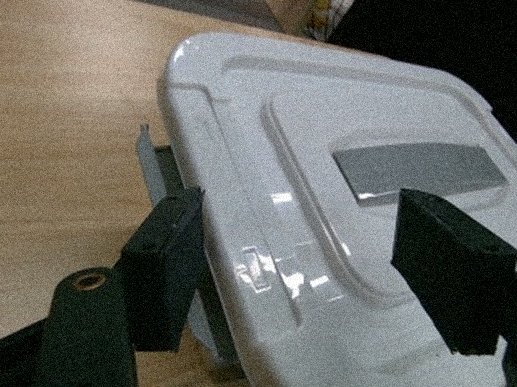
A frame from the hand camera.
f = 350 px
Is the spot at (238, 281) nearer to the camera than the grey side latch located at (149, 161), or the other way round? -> The spot at (238, 281).
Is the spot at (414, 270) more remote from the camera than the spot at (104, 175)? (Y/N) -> N.
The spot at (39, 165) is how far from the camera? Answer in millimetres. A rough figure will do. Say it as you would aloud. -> Two hundred twenty-eight millimetres.
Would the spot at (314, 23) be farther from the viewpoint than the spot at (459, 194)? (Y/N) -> Y.
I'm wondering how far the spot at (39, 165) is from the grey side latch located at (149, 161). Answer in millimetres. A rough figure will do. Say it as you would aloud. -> One hundred thirty-four millimetres.
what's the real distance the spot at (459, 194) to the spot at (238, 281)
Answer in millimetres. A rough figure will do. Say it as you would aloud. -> One hundred fifty-six millimetres.
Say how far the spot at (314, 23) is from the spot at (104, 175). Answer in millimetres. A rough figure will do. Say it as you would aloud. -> Two thousand fifty-two millimetres.
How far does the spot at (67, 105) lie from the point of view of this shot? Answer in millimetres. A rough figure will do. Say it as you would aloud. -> Two hundred sixty-three millimetres.
